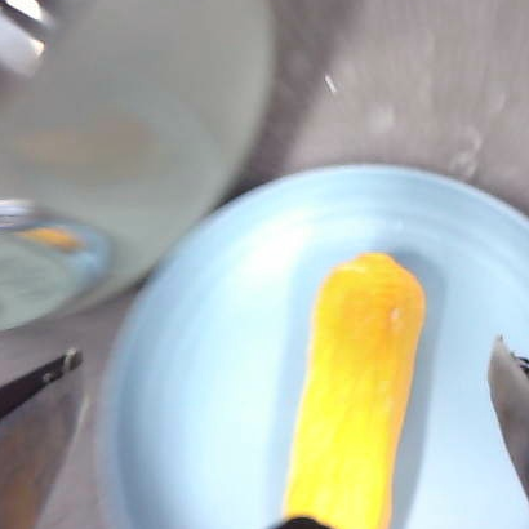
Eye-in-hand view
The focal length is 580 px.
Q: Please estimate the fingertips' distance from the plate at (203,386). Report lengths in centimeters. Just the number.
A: 13.6
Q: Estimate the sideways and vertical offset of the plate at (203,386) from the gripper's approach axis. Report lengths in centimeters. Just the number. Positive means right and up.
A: -4.0, -7.6
